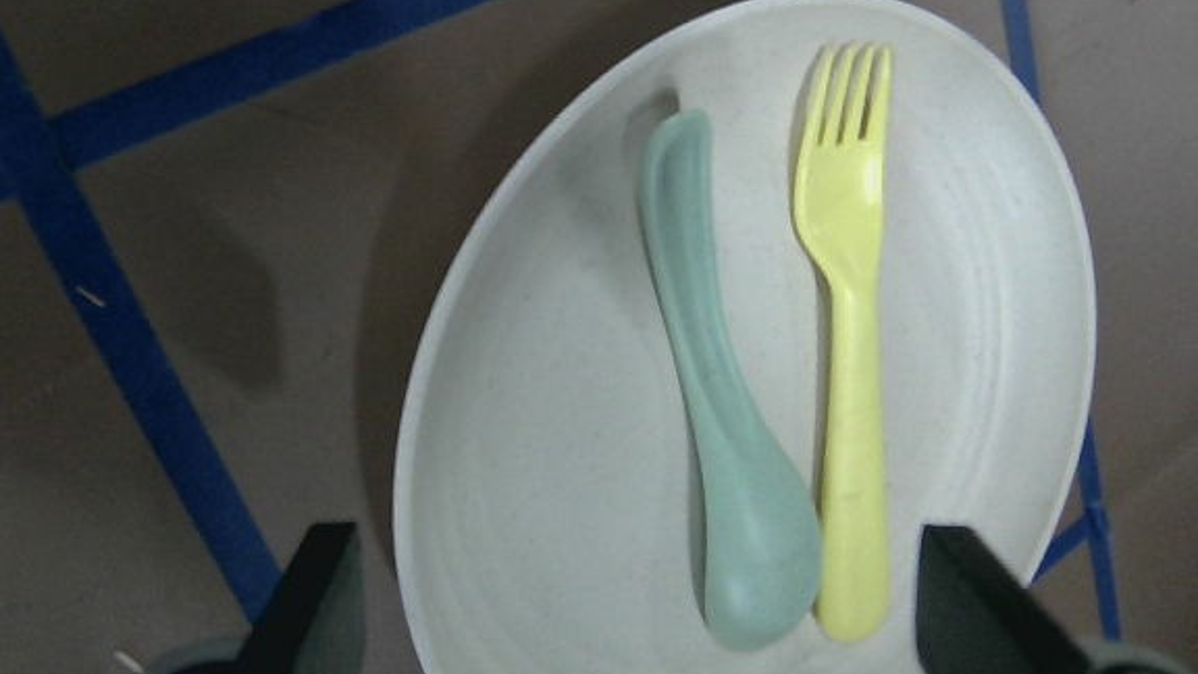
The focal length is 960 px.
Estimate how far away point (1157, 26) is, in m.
0.304
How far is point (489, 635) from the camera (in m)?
0.222
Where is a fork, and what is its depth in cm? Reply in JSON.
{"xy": [849, 365], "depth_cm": 24.5}
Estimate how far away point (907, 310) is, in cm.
26.9
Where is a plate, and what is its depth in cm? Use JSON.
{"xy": [554, 448], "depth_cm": 22.6}
